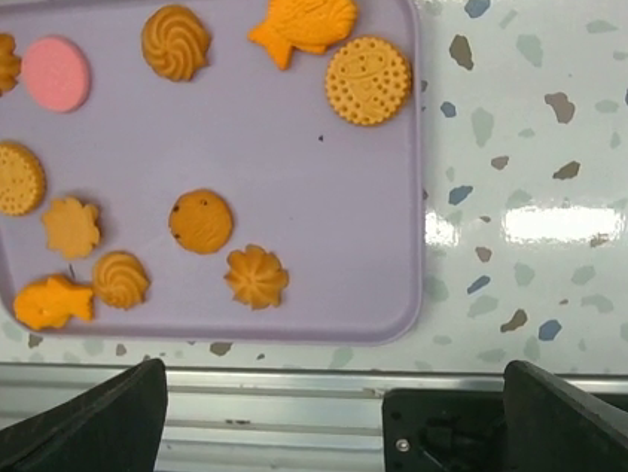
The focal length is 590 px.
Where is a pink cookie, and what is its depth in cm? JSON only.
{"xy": [54, 69], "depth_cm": 36.1}
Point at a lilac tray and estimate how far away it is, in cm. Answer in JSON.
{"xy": [322, 191], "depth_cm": 36.2}
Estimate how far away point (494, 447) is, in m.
0.37
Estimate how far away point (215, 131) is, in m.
0.36
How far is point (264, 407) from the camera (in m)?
0.43
